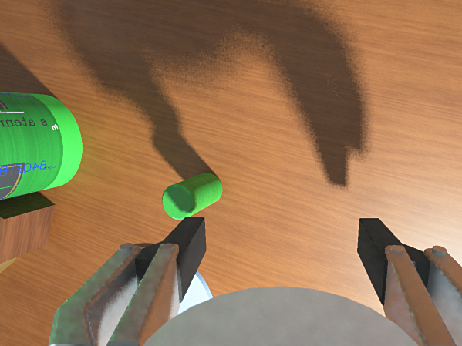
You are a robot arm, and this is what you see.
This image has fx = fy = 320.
**Question:** Tell me the along-axis distance from the gripper's tips to the cube. In millimetres, please. Number only.
**Answer:** 57

**Question:** Tell me the along-axis distance from the gripper's tips to the cylinder. In millimetres, please. Number only.
**Answer:** 21

**Question:** Tell me the along-axis distance from the gripper's tips to the spot at pixel (252, 226). In millimetres, please. Number only.
**Answer:** 47

**Question:** Tell me the along-axis distance from the gripper's tips to the spot at pixel (241, 250). In millimetres, please. Number only.
**Answer:** 48

**Question:** How far is the cylinder displaced sideways from the gripper fingers (millimetres)? Number only. Positive means right.
**Answer:** -48

**Question:** How far does the spot at pixel (252, 226) sit to either side of the jaws (millimetres)? Number only. Use signs: + is right.
**Answer:** -18

**Question:** Left or right: where is the cube relative to the jaws?
**Answer:** left

**Question:** Is the spot at pixel (241, 250) on the gripper's right or left side?
**Answer:** left

